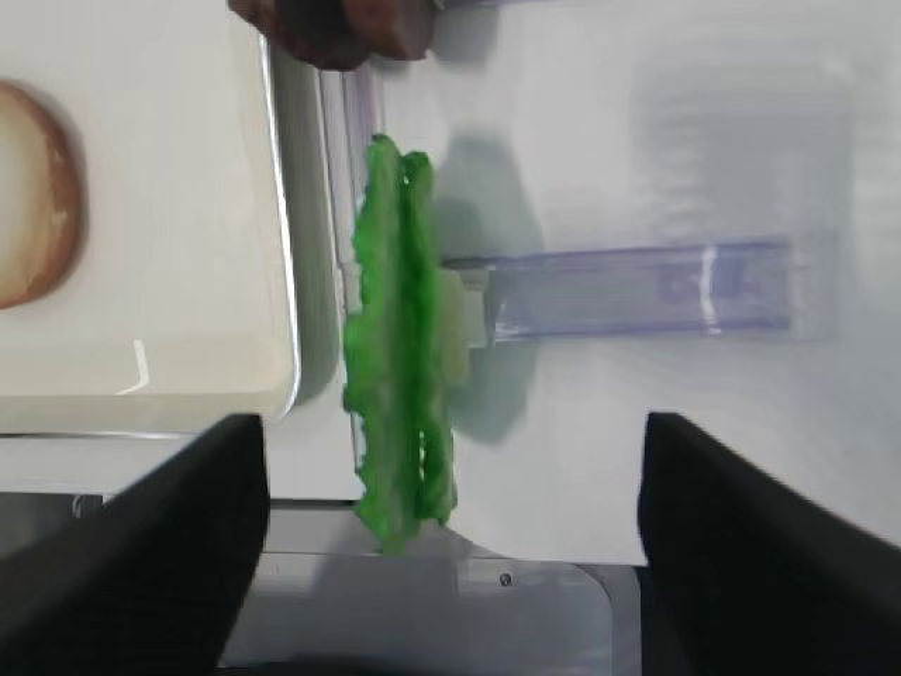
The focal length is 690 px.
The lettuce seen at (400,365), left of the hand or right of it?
Going by the photo, left.
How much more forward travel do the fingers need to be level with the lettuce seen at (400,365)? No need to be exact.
5 centimetres forward.
